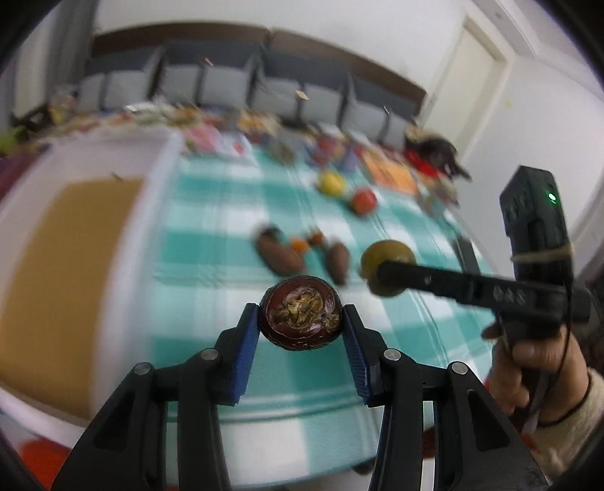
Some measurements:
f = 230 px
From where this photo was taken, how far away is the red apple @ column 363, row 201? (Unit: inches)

19.2 in

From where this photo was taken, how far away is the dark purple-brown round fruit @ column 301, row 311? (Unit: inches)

4.5 in

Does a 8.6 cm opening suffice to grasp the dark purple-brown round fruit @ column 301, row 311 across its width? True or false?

True

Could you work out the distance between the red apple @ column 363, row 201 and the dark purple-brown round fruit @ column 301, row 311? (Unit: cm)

42.1 cm

